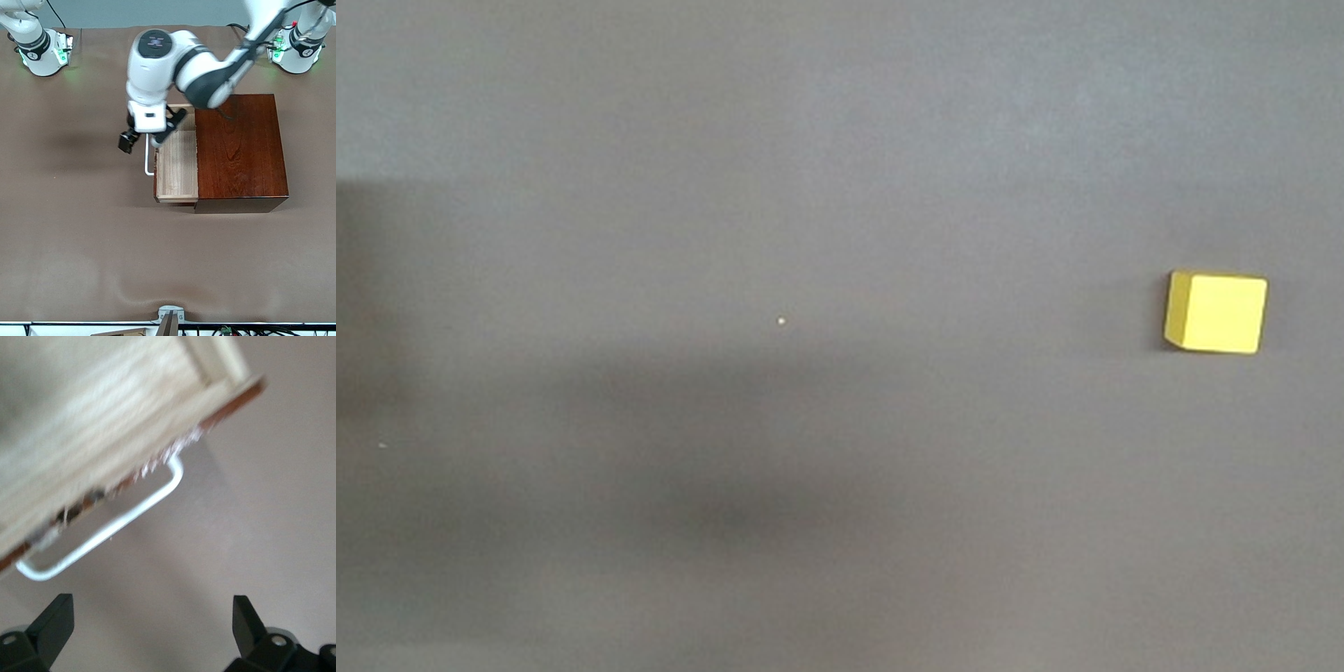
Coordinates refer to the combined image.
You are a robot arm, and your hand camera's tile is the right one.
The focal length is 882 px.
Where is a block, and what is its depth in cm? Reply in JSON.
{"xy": [1215, 309], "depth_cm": 57.4}
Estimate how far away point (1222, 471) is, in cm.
64.6
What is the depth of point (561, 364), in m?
0.634
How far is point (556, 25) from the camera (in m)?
0.581
